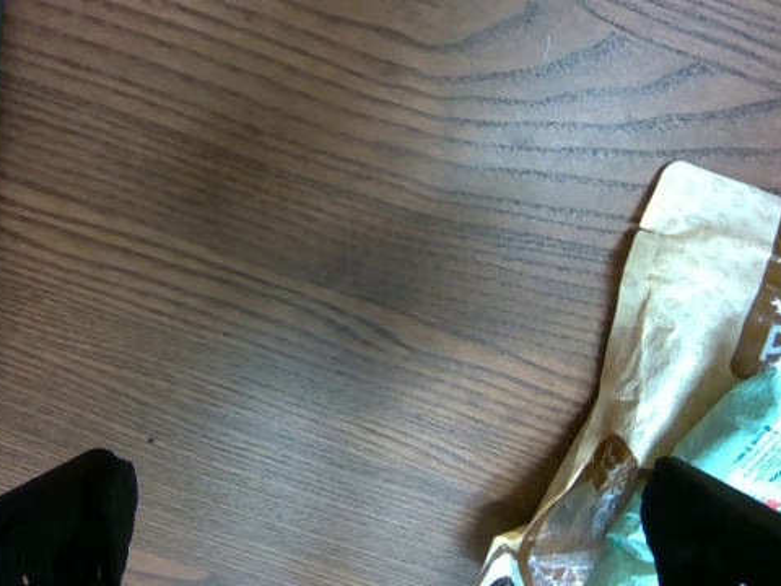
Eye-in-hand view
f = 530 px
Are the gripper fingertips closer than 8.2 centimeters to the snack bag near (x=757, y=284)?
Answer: nope
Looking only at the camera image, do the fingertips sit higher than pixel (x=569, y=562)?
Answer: yep
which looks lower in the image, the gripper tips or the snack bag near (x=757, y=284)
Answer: the gripper tips
